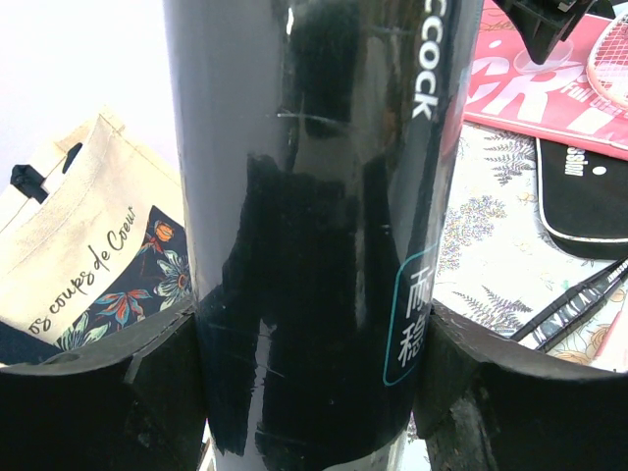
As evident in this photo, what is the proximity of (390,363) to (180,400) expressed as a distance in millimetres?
47

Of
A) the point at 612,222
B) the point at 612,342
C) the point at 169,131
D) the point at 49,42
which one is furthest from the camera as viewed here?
the point at 169,131

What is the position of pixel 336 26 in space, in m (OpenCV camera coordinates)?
(0.003, -0.032, 0.057)

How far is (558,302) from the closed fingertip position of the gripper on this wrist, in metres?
0.244

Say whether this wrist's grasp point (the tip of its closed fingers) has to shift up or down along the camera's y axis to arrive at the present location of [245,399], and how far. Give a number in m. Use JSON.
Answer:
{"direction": "down", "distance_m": 0.018}

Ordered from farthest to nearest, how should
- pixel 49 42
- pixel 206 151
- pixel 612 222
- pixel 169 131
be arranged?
pixel 169 131
pixel 49 42
pixel 612 222
pixel 206 151

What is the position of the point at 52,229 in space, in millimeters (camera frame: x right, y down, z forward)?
(-237, -9, 341)

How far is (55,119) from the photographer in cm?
56.2

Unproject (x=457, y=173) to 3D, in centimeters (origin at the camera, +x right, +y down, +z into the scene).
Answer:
(17.5, -8.1, 47.0)

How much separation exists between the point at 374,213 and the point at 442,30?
0.105 feet

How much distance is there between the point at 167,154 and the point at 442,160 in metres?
0.666

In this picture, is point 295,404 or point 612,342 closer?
point 295,404

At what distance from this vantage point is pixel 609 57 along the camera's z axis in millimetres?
424

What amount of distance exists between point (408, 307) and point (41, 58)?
0.645 m

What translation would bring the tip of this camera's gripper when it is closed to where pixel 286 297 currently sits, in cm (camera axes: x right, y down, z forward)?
(-0.4, -0.8, -7.5)

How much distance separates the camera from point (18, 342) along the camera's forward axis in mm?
344

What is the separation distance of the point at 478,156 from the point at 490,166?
24 millimetres

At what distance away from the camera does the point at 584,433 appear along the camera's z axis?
0.100ft

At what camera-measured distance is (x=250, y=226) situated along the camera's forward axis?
0.071 m

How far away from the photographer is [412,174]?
0.069 metres

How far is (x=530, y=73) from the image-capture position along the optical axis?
0.482 meters

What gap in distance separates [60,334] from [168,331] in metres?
0.364

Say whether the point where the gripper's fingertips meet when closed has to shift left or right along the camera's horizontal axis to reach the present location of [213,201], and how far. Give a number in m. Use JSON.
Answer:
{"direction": "left", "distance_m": 0.017}

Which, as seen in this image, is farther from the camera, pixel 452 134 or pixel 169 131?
pixel 169 131

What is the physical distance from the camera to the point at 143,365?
0.068 m

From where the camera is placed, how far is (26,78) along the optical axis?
52.3 cm

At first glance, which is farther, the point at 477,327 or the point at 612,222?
the point at 612,222
